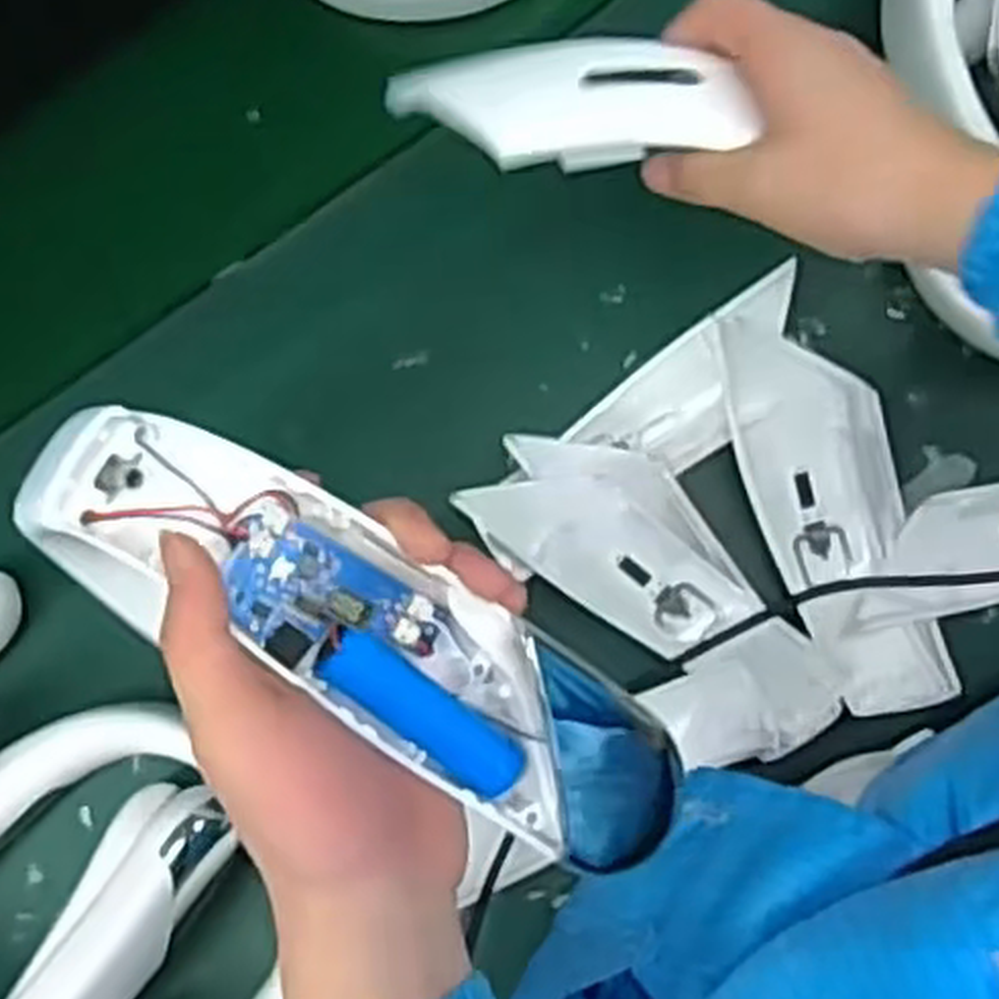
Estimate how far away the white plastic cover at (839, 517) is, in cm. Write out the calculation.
Opposite edges: (761, 323), (872, 716)
True span ≈ 17.9 cm
Span in pixels = sqrt((872 - 761)^2 + (716 - 323)^2) = 408 px
Focal length ≈ 1250 px
Depth = focal length * true span / span in pixels = 1250 * 17.9 / 408 = 54.8 cm
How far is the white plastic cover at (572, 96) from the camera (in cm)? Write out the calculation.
Opposite edges: (395, 115), (736, 73)
True span ≈ 12.6 cm
Span in pixels = sqrt((736 - 395)^2 + (115 - 73)^2) = 344 px
Depth = focal length * true span / span in pixels = 1250 * 12.6 / 344 = 45.8 cm
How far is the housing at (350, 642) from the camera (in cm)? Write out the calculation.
Opposite edges: (39, 452), (674, 806)
True span ≈ 21.6 cm
Span in pixels = sqrt((674 - 39)^2 + (806 - 452)^2) = 727 px
Depth = focal length * true span / span in pixels = 1250 * 21.6 / 727 = 37.1 cm
